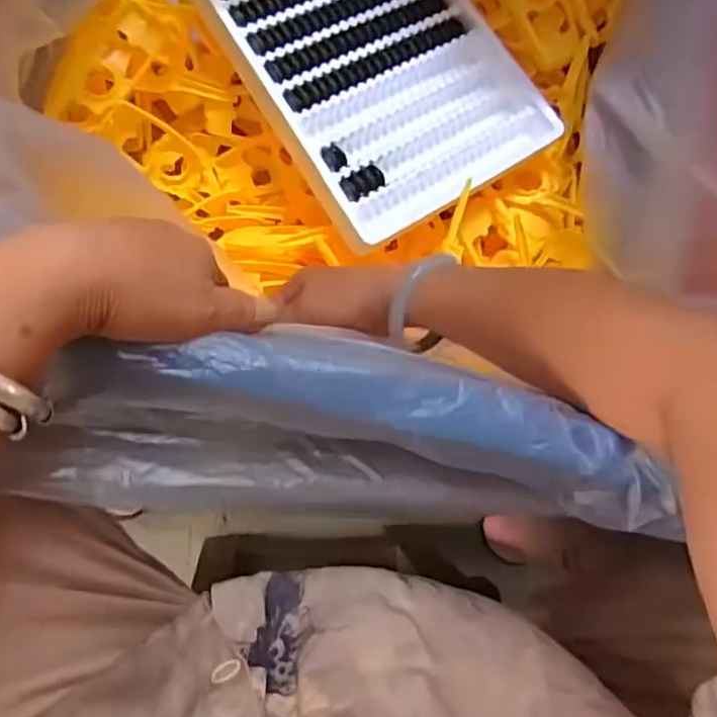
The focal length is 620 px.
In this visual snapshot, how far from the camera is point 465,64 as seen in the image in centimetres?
61.9

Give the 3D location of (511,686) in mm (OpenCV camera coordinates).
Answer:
(52, 114, 236)

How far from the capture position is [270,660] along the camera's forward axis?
0.27 m

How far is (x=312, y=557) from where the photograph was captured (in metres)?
0.63

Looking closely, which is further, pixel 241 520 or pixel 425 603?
pixel 241 520

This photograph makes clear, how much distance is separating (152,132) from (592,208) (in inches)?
18.11

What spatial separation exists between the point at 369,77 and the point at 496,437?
0.43 m

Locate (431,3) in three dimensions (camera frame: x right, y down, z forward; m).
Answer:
(0.074, -0.365, 0.618)

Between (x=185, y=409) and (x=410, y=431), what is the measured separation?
0.10 meters

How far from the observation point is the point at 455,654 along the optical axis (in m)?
0.25

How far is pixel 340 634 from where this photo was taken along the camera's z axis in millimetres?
258

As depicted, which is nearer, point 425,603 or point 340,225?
point 425,603

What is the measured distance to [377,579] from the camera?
11.11 inches

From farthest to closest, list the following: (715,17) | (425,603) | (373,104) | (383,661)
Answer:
(373,104)
(715,17)
(425,603)
(383,661)

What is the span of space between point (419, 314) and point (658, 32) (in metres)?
0.38

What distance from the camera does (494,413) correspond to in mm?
290

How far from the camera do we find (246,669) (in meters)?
0.25

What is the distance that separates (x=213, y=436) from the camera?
30.3cm

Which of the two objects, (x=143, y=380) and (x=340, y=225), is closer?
(x=143, y=380)

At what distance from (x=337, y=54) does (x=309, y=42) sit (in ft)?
0.09

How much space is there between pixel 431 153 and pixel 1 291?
1.590 ft

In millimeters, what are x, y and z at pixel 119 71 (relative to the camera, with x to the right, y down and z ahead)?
(-232, -280, 560)

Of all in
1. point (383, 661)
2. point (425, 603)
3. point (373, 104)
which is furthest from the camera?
point (373, 104)
